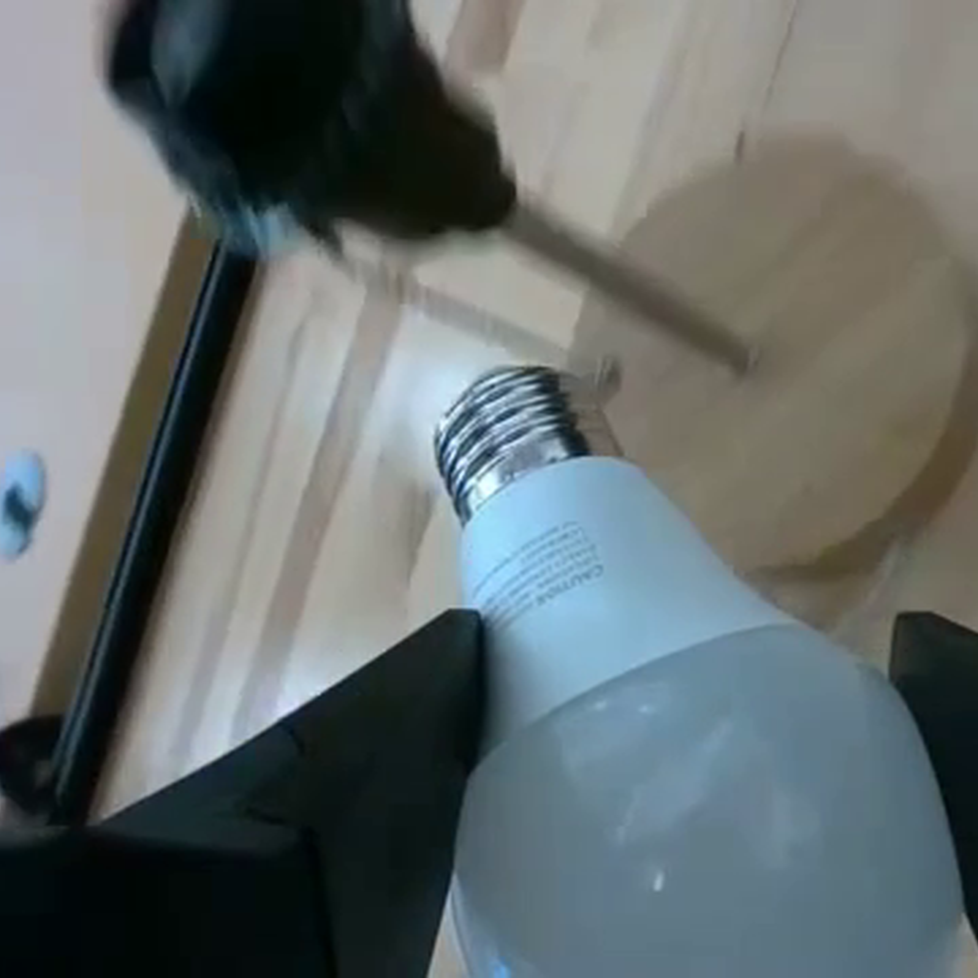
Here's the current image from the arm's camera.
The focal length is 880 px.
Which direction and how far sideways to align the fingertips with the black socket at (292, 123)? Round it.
6 centimetres to the left.

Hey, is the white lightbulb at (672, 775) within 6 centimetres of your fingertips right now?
Yes.

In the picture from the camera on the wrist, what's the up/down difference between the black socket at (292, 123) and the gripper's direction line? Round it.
6 centimetres up.

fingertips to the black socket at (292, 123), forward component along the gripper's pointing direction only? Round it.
4 centimetres.

